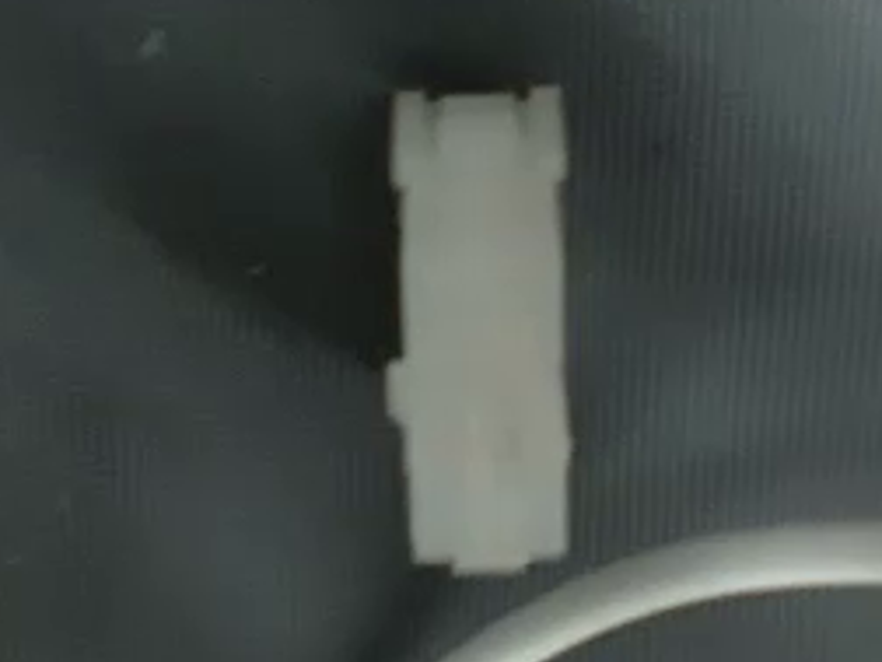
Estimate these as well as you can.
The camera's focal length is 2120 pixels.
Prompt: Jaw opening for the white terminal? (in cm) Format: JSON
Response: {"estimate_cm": 1.0}

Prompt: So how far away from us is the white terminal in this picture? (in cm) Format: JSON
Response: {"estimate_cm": 14.1}

